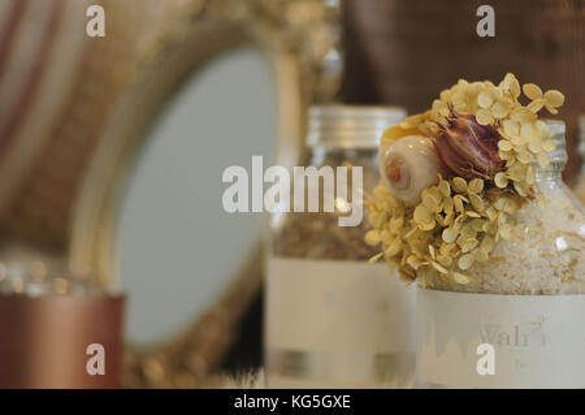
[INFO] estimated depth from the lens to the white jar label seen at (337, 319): 67.5 cm
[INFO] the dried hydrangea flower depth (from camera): 57.6 cm
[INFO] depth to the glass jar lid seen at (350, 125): 70.1 cm
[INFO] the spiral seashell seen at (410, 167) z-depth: 58.2 cm
